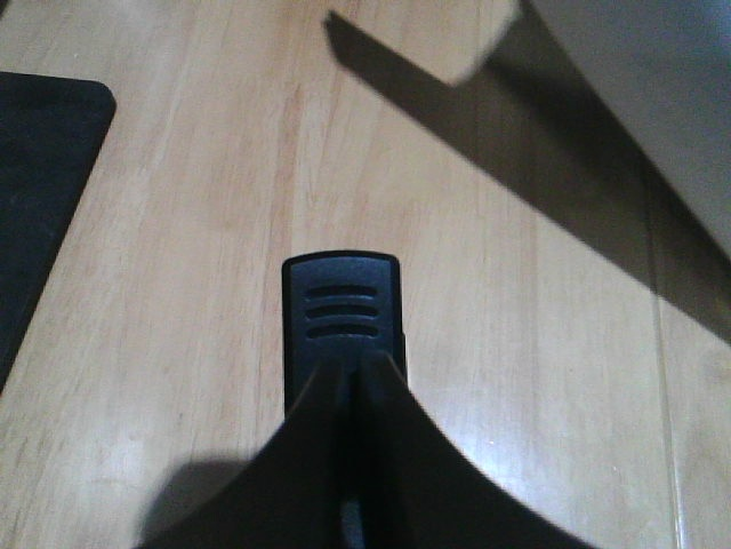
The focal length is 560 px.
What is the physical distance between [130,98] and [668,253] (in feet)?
0.879

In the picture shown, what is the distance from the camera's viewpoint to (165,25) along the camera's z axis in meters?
0.323

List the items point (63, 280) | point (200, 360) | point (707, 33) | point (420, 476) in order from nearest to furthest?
point (420, 476) < point (707, 33) < point (200, 360) < point (63, 280)

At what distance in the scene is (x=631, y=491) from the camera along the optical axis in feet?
0.658

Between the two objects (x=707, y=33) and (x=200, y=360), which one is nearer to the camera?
(x=707, y=33)

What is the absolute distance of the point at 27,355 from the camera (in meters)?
0.241

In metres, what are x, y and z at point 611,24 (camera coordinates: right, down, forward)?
(0.082, -0.071, 0.178)

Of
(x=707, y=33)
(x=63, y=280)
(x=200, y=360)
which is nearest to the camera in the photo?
(x=707, y=33)

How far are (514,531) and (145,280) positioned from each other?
21.8 centimetres

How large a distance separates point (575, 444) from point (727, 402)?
59mm

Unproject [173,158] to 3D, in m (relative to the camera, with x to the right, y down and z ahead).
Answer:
(-0.087, -0.045, 0.277)

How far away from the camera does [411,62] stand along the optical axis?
29.2cm

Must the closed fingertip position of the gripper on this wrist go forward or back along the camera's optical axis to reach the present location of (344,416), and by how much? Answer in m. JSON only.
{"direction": "back", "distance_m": 0.029}

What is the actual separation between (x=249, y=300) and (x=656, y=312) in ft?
0.542

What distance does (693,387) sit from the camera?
8.39 inches

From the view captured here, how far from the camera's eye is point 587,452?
207 mm

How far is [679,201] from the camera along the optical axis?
0.246m

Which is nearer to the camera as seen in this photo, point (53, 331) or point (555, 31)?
point (555, 31)

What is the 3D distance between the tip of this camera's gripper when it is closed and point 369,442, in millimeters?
28

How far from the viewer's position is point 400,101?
0.280 m

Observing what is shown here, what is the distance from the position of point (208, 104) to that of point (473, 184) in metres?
0.141

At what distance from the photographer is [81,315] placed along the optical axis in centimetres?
24.6

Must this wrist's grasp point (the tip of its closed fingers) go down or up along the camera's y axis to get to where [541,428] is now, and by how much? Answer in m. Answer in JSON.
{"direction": "down", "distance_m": 0.036}

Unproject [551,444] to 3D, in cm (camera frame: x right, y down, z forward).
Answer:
(7.4, 7.1, 20.9)

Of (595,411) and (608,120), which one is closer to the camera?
(595,411)

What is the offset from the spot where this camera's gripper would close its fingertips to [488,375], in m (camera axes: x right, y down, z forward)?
(0.053, 0.019, 0.100)

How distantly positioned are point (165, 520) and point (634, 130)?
8.77 inches
